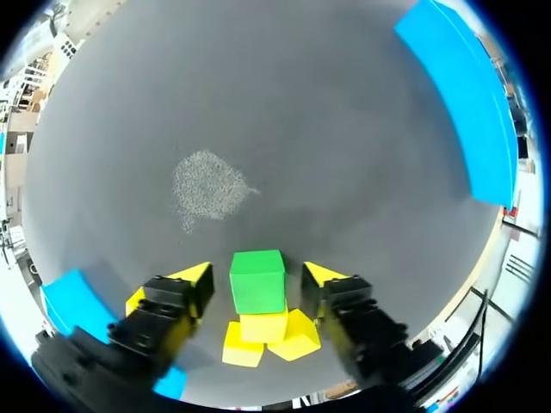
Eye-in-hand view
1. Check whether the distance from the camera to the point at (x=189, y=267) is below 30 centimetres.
Yes
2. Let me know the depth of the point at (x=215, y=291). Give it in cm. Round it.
12 centimetres
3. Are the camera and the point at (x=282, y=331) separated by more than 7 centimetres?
Yes
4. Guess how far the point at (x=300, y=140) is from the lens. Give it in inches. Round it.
4 inches
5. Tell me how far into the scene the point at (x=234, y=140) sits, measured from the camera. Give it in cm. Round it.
10 centimetres
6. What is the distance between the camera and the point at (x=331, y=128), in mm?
97 millimetres
